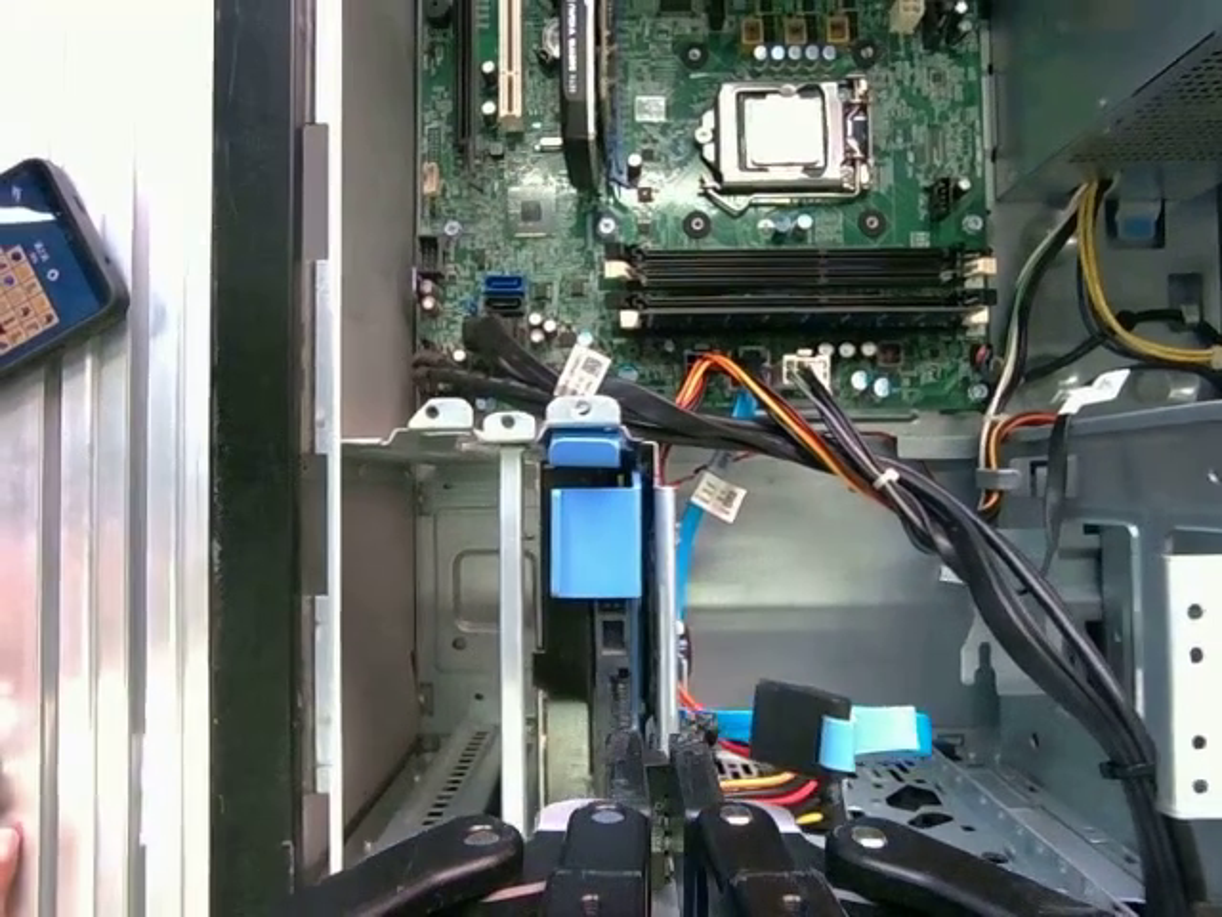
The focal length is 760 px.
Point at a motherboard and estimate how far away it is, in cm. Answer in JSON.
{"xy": [663, 182], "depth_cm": 32.3}
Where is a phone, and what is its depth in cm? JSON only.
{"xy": [62, 285], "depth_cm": 32.8}
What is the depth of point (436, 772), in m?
0.27
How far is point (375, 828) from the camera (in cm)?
22.6
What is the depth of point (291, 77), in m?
0.17
